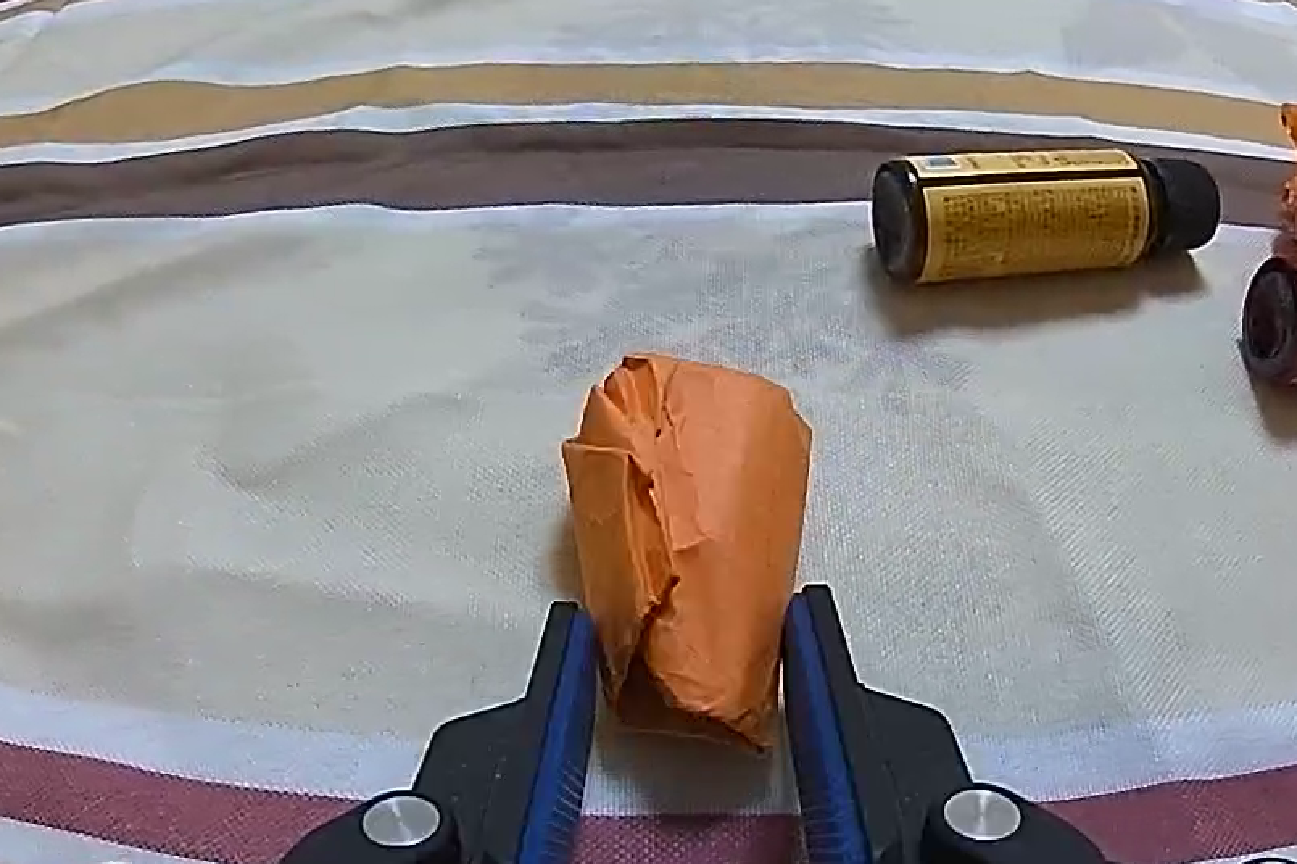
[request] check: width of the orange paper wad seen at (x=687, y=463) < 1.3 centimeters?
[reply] No.
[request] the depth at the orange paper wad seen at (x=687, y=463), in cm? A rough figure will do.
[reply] 13 centimeters.
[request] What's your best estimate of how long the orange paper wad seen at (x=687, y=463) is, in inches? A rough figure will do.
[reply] 2 inches.
